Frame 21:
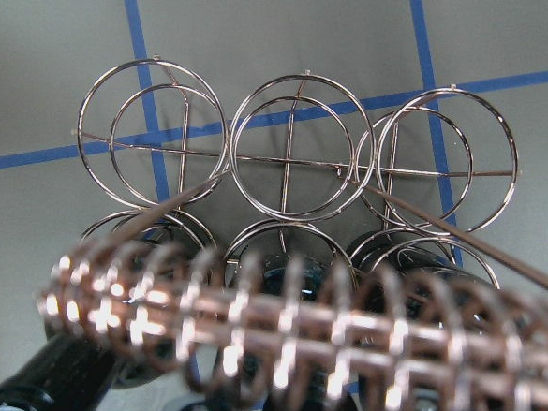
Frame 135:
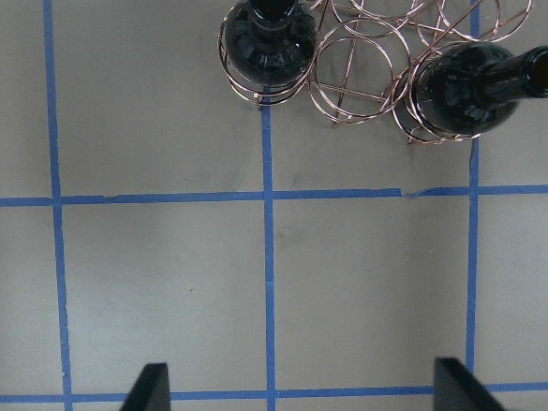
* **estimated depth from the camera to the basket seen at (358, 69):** 48.7 centimeters
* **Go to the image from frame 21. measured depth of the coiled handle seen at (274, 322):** 12.4 centimeters
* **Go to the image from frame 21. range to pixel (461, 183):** 36.8 centimeters
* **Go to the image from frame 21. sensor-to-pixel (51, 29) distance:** 35.3 centimeters
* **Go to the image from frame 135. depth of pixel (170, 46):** 48.3 centimeters
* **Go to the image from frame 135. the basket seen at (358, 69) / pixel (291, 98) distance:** 8.1 centimeters
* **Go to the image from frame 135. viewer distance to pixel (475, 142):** 49.7 centimeters
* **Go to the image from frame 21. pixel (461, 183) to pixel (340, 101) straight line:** 12.4 centimeters
